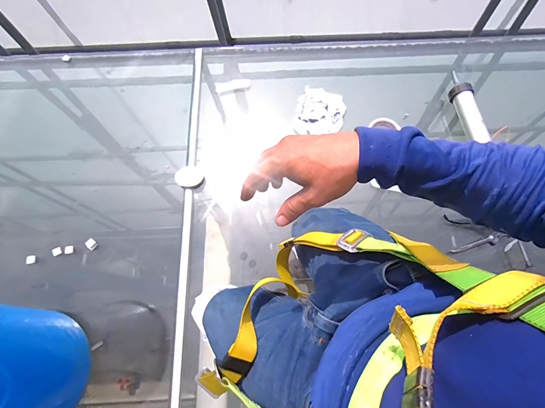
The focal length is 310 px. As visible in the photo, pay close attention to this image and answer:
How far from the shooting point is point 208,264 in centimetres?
111.7

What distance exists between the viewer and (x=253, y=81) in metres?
2.517

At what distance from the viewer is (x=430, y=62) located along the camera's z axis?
7.520 feet

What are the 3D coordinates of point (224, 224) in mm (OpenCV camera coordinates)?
(-185, 82, 1239)

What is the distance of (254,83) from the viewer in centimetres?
252.2

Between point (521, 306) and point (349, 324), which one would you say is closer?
point (521, 306)

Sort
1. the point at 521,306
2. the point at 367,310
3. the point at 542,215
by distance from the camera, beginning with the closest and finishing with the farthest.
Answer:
the point at 521,306
the point at 542,215
the point at 367,310

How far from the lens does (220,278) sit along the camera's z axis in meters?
1.123

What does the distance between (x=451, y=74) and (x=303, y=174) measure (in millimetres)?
2494

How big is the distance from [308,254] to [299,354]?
20.7cm

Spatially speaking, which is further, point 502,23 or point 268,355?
point 502,23

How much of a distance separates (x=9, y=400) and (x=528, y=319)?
2.811 feet

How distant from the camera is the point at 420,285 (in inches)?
16.05

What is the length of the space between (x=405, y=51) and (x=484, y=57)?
1.884 ft

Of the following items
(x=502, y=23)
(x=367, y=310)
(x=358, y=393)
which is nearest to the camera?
(x=367, y=310)

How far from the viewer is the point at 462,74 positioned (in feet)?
7.022

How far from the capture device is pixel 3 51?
2024 millimetres

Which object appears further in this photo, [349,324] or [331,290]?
[331,290]

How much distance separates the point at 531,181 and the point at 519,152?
0.096 ft

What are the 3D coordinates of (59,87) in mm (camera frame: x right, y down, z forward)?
(-1424, -786, 2242)

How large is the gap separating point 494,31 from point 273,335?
2758 millimetres

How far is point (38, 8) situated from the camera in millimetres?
2195

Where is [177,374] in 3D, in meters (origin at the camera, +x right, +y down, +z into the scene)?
(-0.214, 0.394, 0.718)
